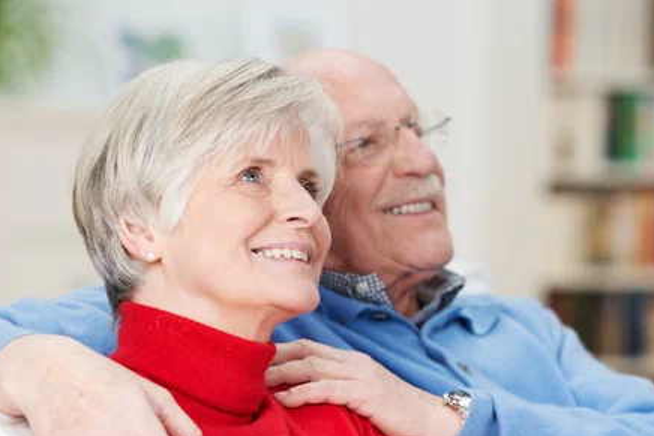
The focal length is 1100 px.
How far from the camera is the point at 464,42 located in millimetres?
4199

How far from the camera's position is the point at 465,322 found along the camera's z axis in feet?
5.66

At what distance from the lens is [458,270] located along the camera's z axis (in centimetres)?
203

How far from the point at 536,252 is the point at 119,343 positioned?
2870 mm

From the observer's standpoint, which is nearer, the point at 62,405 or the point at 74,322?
the point at 62,405

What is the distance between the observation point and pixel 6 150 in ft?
12.4

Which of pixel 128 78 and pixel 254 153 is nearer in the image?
pixel 254 153

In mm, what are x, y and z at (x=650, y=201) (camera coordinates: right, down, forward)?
(1199, -61, 4079)

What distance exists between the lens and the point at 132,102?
4.11 feet

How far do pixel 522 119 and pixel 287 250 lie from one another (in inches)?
110

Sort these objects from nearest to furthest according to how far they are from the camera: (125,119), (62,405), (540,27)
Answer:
(62,405), (125,119), (540,27)

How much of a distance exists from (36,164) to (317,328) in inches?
97.8

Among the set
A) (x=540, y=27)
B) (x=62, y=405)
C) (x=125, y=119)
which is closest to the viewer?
(x=62, y=405)

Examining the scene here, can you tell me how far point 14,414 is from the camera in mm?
1122

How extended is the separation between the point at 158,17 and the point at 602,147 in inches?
67.4

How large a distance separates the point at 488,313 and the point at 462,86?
250 cm

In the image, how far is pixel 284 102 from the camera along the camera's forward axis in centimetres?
126

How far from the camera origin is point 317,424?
1316mm

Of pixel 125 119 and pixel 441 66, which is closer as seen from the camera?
pixel 125 119

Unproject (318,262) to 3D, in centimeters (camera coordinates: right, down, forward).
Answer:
(-1, 5, 132)

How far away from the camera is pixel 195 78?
1.25 meters

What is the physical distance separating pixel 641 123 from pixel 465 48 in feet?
2.33

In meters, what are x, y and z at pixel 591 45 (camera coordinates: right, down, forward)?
(0.97, -0.63, 4.04)
